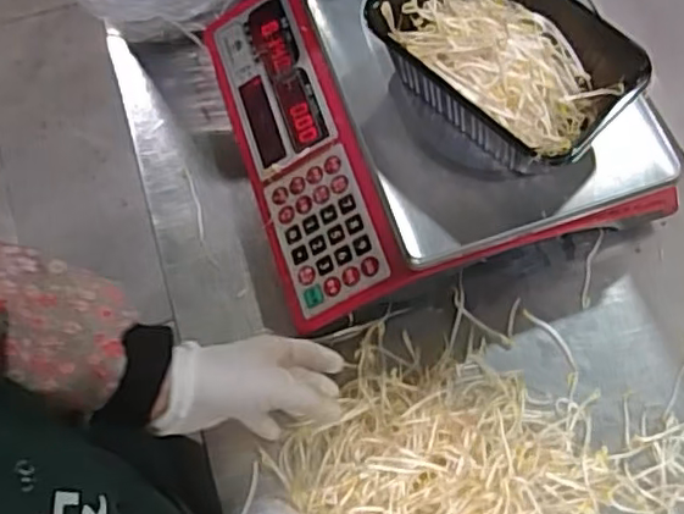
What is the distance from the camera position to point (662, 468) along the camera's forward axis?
21.47 inches

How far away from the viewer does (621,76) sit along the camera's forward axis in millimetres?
506

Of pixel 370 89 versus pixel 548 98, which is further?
pixel 370 89

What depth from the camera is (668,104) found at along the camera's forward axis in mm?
657

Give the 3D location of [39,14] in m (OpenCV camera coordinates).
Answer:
(-0.677, -0.550, 1.747)

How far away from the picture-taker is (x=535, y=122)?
1.651 ft

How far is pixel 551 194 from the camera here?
1.709 ft

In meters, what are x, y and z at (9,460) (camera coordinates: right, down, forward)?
(-0.133, 0.082, 0.315)

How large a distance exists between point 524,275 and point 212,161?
0.943 feet

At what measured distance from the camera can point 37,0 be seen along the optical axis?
175.6 cm

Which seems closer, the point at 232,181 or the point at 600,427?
the point at 600,427

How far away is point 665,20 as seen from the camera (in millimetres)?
632

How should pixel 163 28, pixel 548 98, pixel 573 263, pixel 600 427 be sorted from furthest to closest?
pixel 163 28 → pixel 573 263 → pixel 600 427 → pixel 548 98

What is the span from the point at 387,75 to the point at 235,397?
27.1 centimetres

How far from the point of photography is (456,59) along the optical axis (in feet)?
1.673

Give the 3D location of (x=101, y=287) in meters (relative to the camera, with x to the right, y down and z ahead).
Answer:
(-0.137, 0.017, 0.445)

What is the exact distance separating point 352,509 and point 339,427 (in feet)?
0.201

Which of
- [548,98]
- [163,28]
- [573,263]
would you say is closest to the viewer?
[548,98]

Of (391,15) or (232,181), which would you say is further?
(232,181)

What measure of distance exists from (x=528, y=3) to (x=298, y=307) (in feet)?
0.932

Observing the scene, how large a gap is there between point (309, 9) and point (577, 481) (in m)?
0.431

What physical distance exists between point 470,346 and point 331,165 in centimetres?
18.2

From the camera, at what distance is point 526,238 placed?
0.525m
